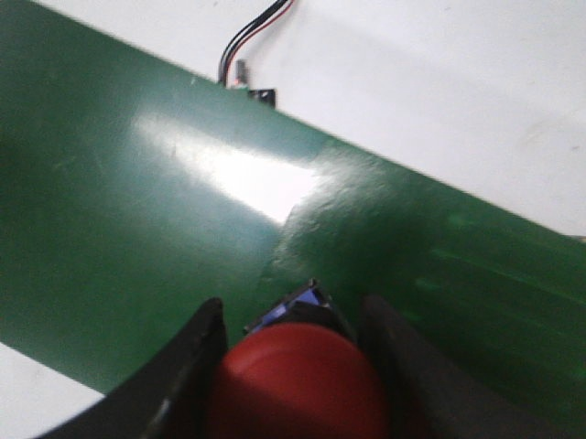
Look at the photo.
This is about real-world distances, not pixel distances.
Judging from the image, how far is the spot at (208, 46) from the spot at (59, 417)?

Approx. 24.5 cm

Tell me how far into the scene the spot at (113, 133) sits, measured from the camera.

Approx. 21.0 cm

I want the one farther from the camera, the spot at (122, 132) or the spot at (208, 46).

The spot at (208, 46)

